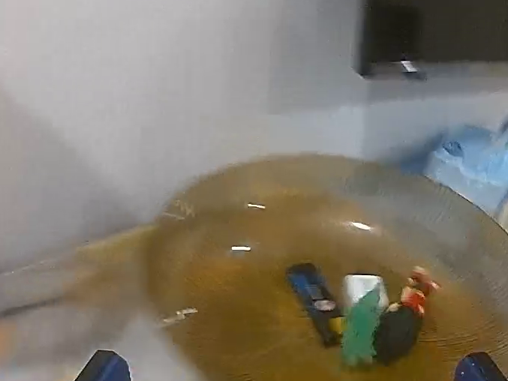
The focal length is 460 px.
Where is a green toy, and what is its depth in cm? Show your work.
Pixel: (361, 325)
Endpoints: (356, 366), (366, 293)
Span in the image = √((366 − 356)² + (366 − 293)²) = 74 px
Physical span ≈ 5.2 cm
Depth = focal length × physical span / span in the image = 460 × 5.2 / 74 = 32.3 cm
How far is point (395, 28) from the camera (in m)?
0.328
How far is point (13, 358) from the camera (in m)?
0.270
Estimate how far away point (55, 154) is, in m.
0.344
